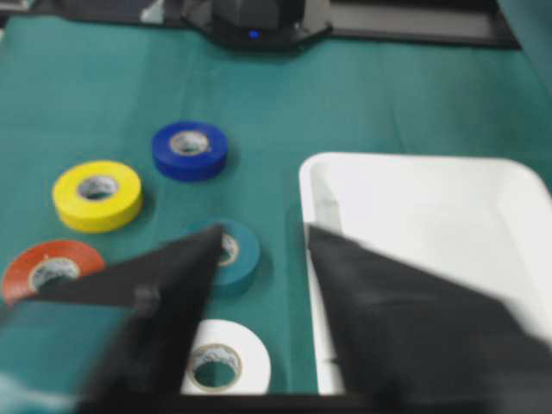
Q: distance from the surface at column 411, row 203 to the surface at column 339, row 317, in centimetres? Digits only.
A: 41.8
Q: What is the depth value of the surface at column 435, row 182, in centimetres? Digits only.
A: 53.0
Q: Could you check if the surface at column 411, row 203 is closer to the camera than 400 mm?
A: No
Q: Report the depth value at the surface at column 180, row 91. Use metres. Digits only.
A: 0.645
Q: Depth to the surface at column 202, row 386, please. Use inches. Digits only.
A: 14.7
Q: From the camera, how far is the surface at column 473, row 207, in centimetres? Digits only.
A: 53.4
